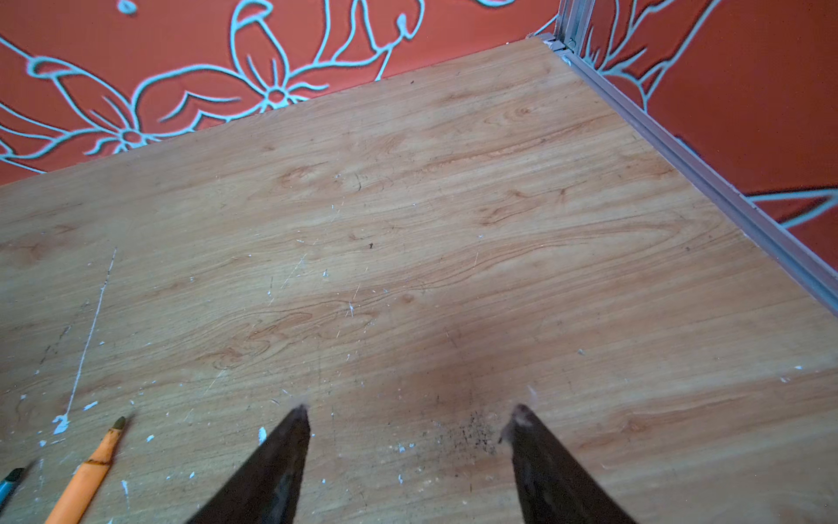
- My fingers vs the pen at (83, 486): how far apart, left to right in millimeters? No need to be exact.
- Left by 211 mm
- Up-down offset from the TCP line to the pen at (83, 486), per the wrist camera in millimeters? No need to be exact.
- Down by 126 mm
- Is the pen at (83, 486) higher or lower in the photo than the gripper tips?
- Lower
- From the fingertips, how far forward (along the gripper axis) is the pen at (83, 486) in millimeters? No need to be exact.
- Approximately 47 mm
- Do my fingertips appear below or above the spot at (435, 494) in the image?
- Above
